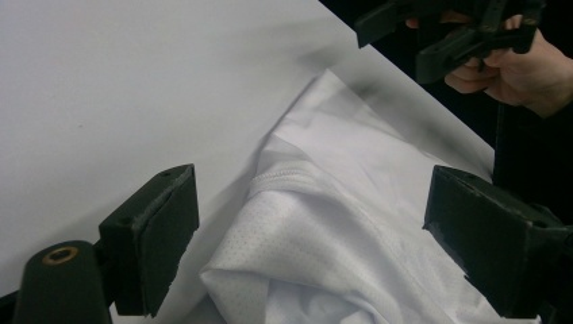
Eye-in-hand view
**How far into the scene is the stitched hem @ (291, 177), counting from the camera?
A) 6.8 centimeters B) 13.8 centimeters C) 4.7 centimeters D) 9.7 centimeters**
B

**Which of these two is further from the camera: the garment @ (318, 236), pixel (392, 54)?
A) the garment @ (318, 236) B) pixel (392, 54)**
B

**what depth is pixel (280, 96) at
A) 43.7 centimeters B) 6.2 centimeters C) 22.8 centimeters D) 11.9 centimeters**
C

